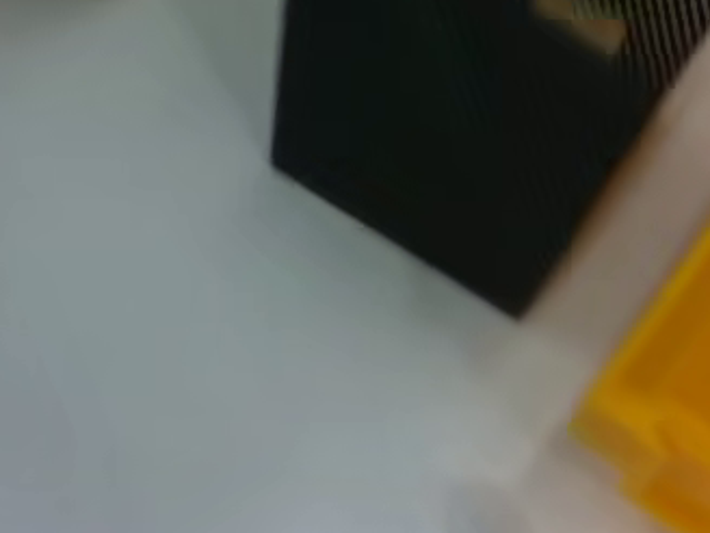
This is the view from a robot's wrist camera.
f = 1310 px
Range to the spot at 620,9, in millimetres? Depth: 293 millimetres.
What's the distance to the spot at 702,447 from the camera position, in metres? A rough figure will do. 0.25 metres, roughly.
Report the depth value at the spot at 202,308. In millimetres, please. Maybe 302 millimetres.
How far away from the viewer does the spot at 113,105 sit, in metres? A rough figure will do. 0.32 metres from the camera.
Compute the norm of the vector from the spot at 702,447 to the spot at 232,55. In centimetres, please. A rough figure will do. Straight line: 15 centimetres.
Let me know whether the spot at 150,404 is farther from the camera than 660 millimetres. No
